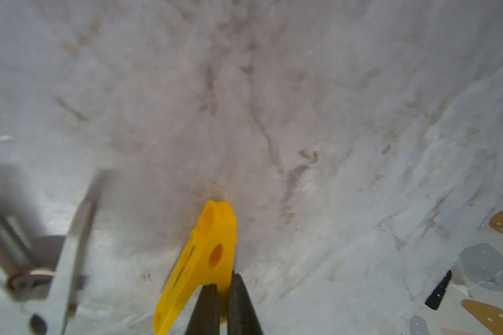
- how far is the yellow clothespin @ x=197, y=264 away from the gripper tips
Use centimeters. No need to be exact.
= 3
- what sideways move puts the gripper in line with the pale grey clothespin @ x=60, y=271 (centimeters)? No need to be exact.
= left by 5
